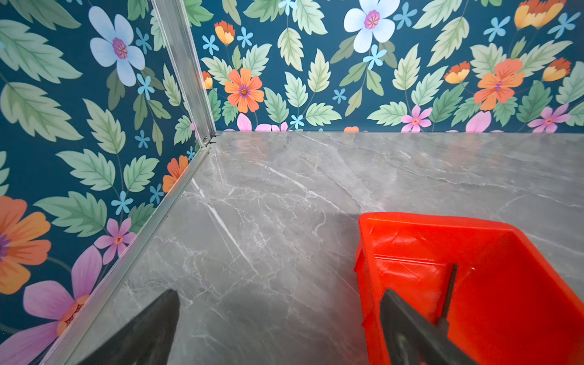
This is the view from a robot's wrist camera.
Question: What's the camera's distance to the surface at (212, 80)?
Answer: ~451 millimeters

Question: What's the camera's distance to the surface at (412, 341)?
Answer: ~72 millimeters

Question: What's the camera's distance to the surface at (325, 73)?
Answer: ~412 millimeters

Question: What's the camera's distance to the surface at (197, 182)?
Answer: ~345 millimeters

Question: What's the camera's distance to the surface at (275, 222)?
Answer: ~270 millimeters

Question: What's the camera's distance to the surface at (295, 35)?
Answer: ~382 millimeters

